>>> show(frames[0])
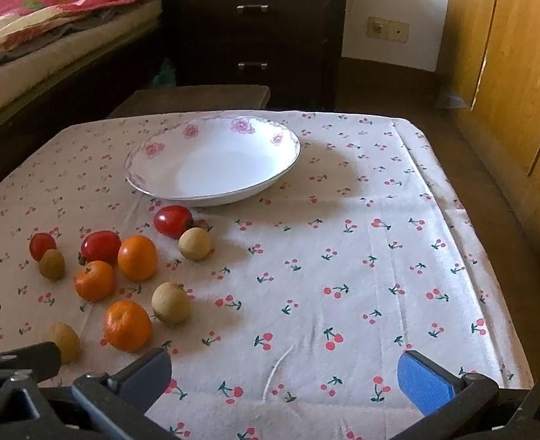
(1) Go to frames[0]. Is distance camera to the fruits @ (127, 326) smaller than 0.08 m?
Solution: Nope
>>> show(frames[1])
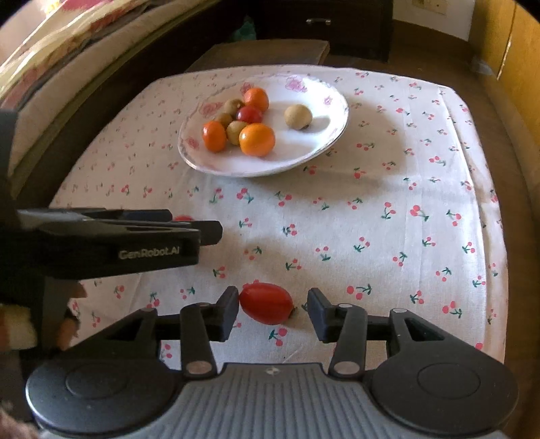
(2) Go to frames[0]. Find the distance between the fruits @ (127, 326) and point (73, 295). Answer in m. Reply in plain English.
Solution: Around 0.087 m, point to point.
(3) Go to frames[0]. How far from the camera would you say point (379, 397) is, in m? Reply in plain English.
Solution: That's 0.189 m.
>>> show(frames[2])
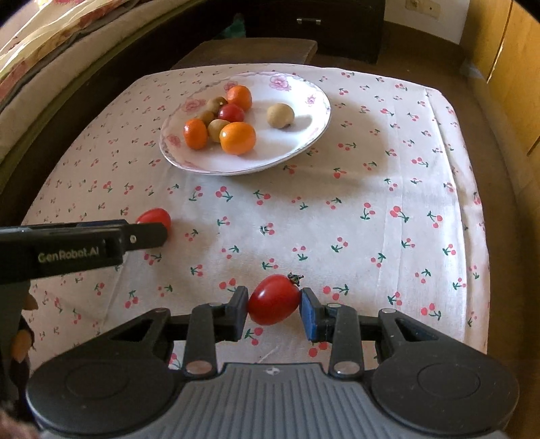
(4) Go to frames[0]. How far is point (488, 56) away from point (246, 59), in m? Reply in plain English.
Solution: Somewhere around 0.768 m.
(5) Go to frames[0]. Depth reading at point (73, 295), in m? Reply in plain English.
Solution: It's about 0.254 m away.
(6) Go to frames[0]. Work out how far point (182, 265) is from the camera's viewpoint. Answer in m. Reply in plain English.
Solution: I'd say 0.280 m.
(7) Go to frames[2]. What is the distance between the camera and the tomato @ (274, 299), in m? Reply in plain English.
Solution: Estimated at 0.132 m.
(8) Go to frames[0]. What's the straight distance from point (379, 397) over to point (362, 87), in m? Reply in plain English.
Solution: That's roughly 1.422 m.
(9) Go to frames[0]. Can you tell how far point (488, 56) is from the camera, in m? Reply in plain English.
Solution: Estimated at 0.861 m.
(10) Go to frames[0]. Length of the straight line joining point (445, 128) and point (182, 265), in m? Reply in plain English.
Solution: It comes to 1.185 m.
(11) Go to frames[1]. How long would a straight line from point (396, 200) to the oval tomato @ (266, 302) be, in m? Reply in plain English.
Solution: Straight line: 0.152 m.
